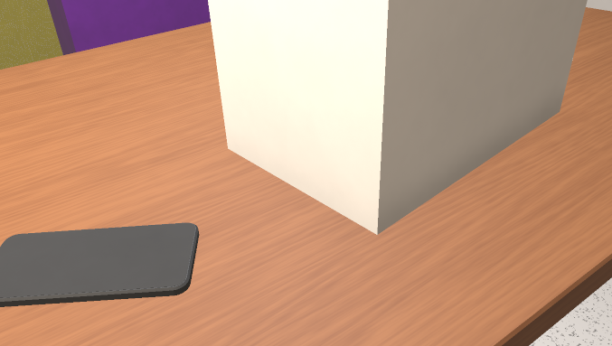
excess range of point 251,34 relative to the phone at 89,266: 5.3 cm
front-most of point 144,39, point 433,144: point 433,144
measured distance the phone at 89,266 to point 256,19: 22.7 cm
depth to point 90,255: 36.5 cm
